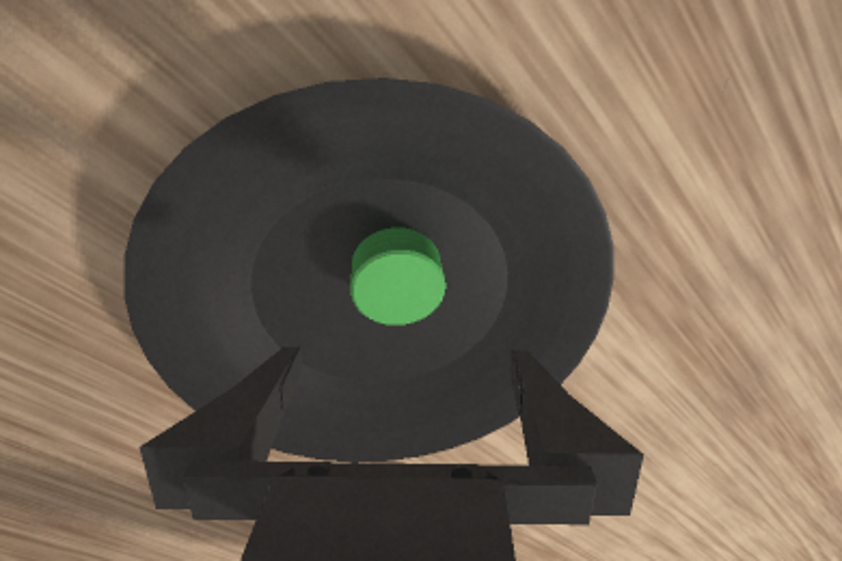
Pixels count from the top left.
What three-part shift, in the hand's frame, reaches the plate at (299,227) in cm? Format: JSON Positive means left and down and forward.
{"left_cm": 5.1, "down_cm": -2.8, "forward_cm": 6.0}
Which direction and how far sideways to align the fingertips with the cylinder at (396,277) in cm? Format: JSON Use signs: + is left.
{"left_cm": 0.7}
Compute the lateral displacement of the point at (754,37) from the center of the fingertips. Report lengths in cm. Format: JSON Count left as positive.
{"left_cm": -14.3}
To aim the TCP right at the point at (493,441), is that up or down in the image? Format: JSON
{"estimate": "down"}
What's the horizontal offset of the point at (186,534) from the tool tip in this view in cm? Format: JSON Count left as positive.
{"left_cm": 16.4}
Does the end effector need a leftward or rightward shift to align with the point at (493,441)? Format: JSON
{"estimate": "right"}
